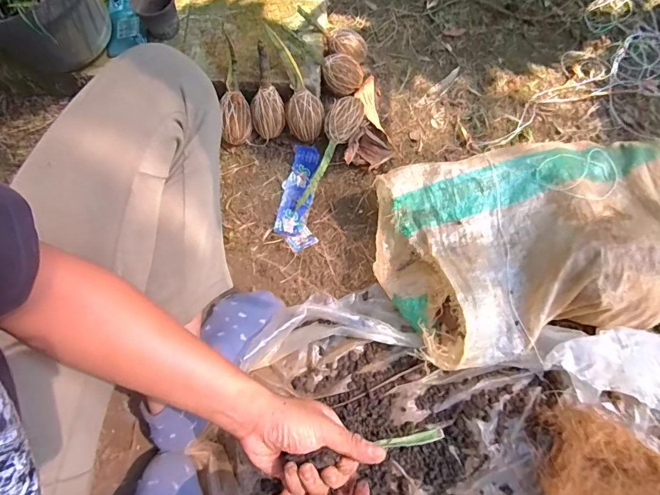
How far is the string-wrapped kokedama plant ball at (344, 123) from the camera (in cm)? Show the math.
Edges: (344, 97), (344, 143)
Physical size ~ 8.2 cm
Size in the image = 143 - 97 = 46 px
Focal length ~ 390 px
Depth = focal length * physical size / size in the image = 390 * 8.2 / 46 = 69.5 cm
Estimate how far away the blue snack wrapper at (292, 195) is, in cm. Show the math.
Edges: (298, 144), (294, 252)
Physical size ~ 18.3 cm
Size in the image = sqrt((298 - 294)**2 + (252 - 144)**2) = 108 px
Depth = focal length * physical size / size in the image = 390 * 18.3 / 108 = 66.1 cm
